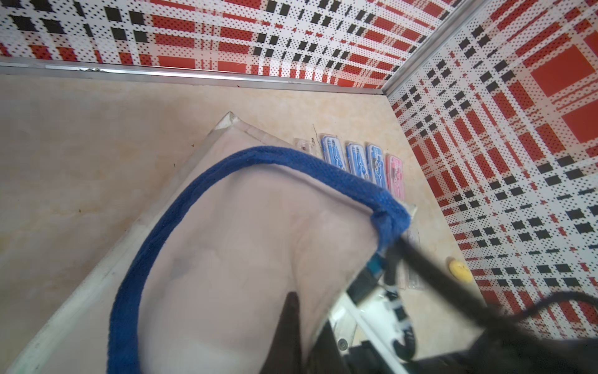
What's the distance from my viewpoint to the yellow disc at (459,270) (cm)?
Maybe 56.3 cm.

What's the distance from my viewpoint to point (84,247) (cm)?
Maybe 27.9 cm.

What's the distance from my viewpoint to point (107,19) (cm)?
Maybe 34.3 cm.

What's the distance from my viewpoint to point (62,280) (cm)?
Maybe 25.9 cm.

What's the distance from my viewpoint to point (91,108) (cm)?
Maybe 34.1 cm.

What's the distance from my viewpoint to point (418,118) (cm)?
Maybe 73.7 cm.

